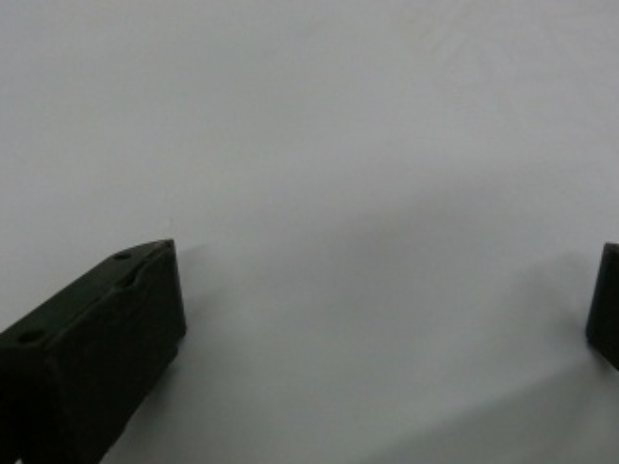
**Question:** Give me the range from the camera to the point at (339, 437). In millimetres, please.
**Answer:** about 93 millimetres

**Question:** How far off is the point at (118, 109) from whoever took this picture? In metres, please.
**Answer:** about 0.142 metres

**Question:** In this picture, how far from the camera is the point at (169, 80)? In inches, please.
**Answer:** about 5.8 inches

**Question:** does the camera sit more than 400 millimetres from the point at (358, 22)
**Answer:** no

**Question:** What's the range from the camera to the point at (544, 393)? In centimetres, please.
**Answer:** about 9.3 centimetres

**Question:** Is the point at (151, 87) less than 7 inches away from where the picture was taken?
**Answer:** yes

